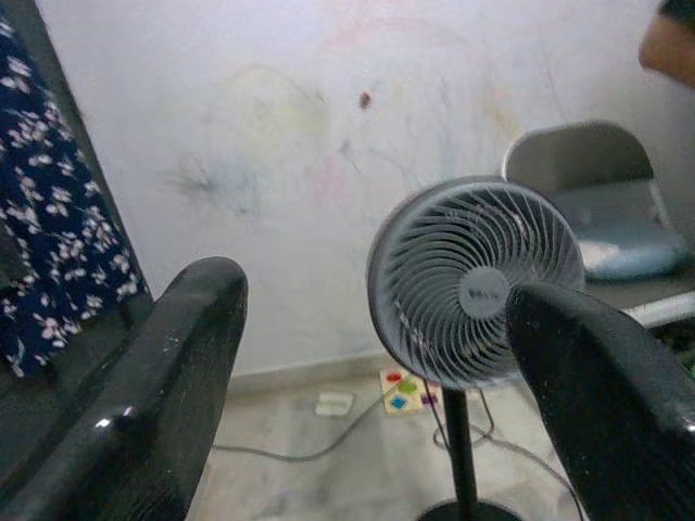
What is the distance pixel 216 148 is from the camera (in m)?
1.130

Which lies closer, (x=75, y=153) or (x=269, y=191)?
(x=75, y=153)

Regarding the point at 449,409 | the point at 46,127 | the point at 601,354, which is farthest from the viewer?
the point at 46,127

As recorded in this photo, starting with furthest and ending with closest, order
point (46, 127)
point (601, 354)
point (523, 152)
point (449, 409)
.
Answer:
1. point (523, 152)
2. point (46, 127)
3. point (449, 409)
4. point (601, 354)

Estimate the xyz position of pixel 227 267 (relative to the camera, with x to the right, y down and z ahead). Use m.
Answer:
(-0.026, 0.001, 0.092)

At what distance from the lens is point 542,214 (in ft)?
1.612

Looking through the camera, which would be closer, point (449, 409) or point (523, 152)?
point (449, 409)

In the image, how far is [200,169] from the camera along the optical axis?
3.764ft

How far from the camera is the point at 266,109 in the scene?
110.0cm

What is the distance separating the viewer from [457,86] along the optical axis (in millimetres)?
1099

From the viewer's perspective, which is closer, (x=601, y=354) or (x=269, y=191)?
(x=601, y=354)

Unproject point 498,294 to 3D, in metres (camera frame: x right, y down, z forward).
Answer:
(0.168, 0.039, 0.501)

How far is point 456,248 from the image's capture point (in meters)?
0.494

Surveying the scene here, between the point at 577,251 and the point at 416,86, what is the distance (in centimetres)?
73.2

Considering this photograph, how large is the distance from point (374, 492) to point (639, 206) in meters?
0.941

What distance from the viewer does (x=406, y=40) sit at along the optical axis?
1056mm

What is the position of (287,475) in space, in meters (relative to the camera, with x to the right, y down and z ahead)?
(-0.155, 0.523, 1.068)

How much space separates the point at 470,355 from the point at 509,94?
83.4 centimetres

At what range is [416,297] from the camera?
0.502m

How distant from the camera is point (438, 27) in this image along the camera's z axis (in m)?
1.047

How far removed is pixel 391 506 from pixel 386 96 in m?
0.950

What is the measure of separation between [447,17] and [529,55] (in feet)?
0.734
